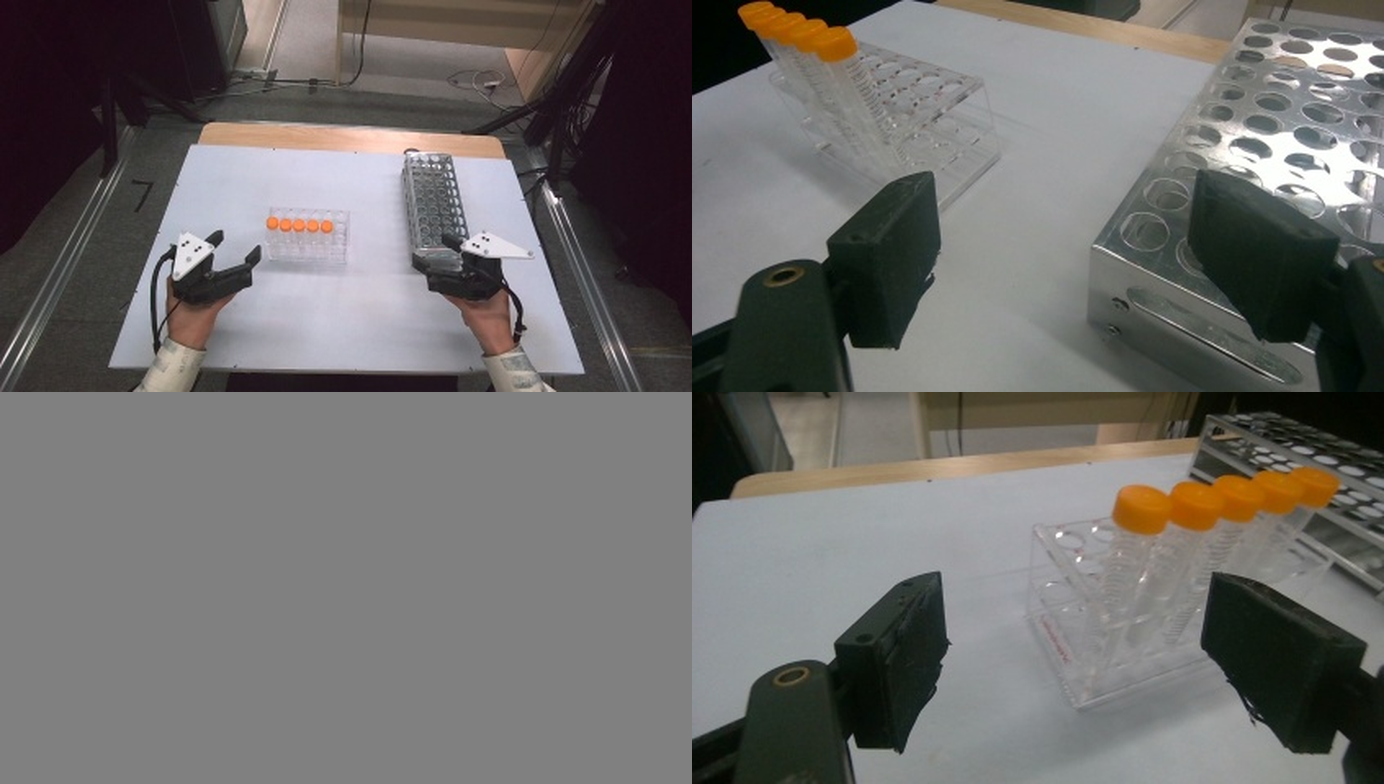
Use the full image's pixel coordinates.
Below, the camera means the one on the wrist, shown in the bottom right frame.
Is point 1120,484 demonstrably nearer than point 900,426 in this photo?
Yes

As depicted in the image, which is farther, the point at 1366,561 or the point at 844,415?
the point at 844,415

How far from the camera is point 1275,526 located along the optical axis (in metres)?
0.159

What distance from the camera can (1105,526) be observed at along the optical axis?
21.3 cm

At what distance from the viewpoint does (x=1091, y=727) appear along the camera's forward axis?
191 millimetres

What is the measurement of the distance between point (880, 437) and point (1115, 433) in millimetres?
1473

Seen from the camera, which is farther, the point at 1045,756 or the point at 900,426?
the point at 900,426

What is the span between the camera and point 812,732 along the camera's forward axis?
0.161 ft

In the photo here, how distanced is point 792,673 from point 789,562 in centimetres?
25.4

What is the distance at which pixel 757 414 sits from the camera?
132.9 centimetres

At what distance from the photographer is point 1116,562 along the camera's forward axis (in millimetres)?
146

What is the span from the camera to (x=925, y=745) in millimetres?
177

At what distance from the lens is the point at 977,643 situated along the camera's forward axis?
22.8 centimetres

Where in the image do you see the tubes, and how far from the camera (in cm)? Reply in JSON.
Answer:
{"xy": [1215, 546], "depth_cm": 15.8}

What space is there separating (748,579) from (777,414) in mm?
2928

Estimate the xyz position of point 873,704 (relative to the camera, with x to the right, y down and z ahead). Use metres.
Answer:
(-0.031, 0.022, 0.066)

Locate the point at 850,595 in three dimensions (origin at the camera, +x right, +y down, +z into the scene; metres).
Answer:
(-0.132, 0.005, 0.249)

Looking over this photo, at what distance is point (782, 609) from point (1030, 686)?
0.173 metres
